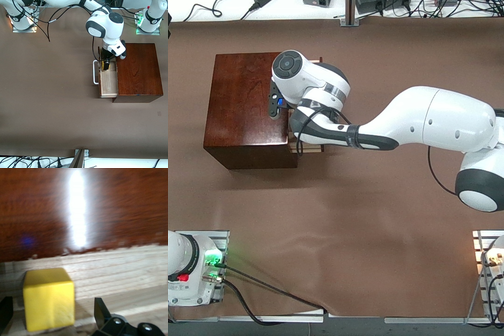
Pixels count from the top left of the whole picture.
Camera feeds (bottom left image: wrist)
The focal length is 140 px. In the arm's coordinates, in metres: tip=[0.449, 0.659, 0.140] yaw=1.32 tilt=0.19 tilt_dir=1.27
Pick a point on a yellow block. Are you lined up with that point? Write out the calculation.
Yellow block: pixel (49, 298)
Where the gripper would land: (54, 300)
Error right in the picture ≈ -0.008 m
Error up in the picture ≈ 0.016 m
Picture right, in the arm's axes = (cos(yaw), sin(yaw)) = (cos(1.32), sin(1.32)) = (0.248, 0.969)
Picture up, in the arm's axes = (-sin(yaw), cos(yaw)) = (-0.969, 0.248)
Move = error right × picture right + error up × picture up = -0.008 × (0.248, 0.969) + 0.016 × (-0.969, 0.248) = (-0.017, -0.004) m
New position = tip + move = (0.449, 0.659) + (-0.017, -0.004) = (0.432, 0.655) m
Distance to move = √((-0.017)² + (-0.004)²) = 0.017 m
Lined up (within 0.02 m)? 0.017 < 0.02, so yes
